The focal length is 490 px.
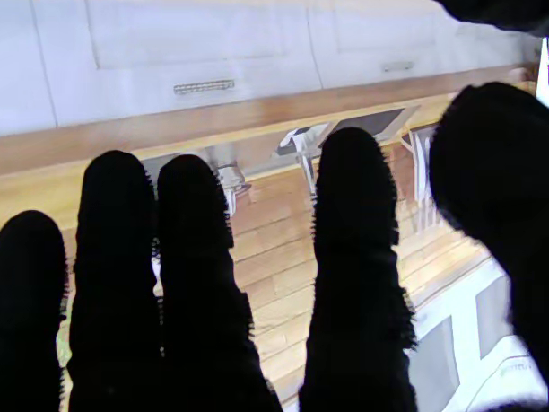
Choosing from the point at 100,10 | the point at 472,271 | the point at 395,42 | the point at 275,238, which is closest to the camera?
the point at 100,10

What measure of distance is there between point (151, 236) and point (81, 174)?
350 millimetres

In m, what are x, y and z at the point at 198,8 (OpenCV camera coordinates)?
(-0.082, -0.212, 0.507)

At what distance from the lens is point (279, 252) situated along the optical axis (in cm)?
56.7

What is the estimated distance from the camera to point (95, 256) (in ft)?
0.34

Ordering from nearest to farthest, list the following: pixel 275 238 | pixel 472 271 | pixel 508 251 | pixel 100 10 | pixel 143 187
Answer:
1. pixel 508 251
2. pixel 143 187
3. pixel 100 10
4. pixel 275 238
5. pixel 472 271

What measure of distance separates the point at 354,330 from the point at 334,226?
24 mm

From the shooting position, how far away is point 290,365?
57.1cm

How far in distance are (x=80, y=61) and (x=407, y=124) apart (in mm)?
507

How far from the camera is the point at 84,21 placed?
16.62 inches

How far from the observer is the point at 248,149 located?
0.55 meters

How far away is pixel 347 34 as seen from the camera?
0.68 m

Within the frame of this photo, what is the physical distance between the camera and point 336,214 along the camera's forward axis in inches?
4.75

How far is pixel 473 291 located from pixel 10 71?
31.90 inches

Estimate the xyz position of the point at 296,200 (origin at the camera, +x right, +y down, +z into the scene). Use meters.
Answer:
(0.023, -0.007, 0.588)

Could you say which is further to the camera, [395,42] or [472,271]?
[472,271]

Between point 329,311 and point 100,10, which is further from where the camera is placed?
point 100,10

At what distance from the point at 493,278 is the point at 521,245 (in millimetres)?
977

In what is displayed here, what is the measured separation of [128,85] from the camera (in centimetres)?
45.6

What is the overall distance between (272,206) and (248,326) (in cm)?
45.4

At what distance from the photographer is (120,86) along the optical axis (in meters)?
0.45

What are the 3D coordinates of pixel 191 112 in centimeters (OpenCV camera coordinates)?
(-8.8, -9.8, 50.3)

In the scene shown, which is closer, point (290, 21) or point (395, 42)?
point (290, 21)
